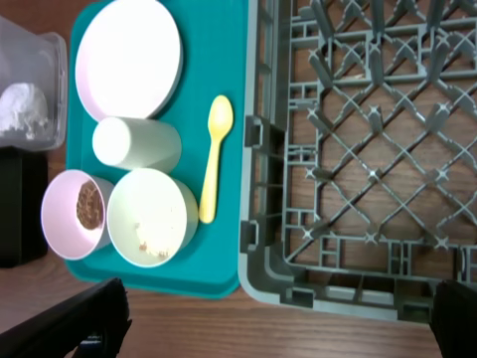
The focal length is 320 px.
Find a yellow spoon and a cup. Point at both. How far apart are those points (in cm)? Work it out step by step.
Yellow spoon: at (221, 113), depth: about 40.3 cm
Cup: at (135, 143), depth: about 36.8 cm
Difference in the image plane: about 10.0 cm
Depth difference = 40.3 - 36.8 = 3.5 cm
Straight-line distance = sqrt(difference in the image plane^2 + depth difference^2) = sqrt(10.0^2 + 3.5^2) = 10.6 cm
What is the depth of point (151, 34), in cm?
45.6
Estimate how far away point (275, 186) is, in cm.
34.7
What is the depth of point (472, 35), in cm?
31.2
